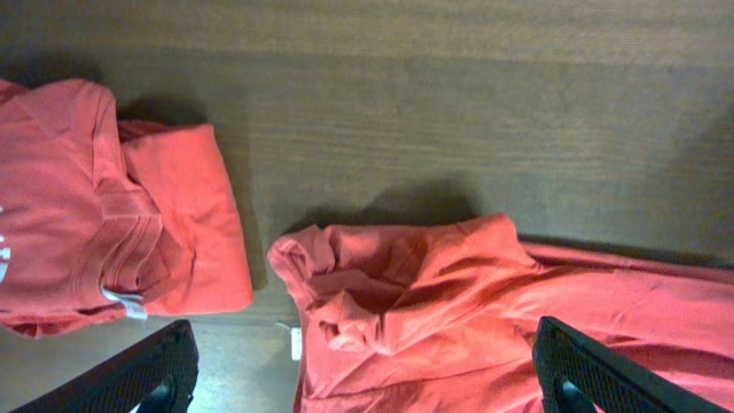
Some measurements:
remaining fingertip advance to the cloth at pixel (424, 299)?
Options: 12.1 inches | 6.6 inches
6.6 inches
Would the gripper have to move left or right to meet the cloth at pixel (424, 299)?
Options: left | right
right
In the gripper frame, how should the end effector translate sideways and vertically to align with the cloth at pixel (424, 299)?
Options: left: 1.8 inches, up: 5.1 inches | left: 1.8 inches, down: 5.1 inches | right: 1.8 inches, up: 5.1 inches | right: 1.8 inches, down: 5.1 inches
right: 1.8 inches, down: 5.1 inches
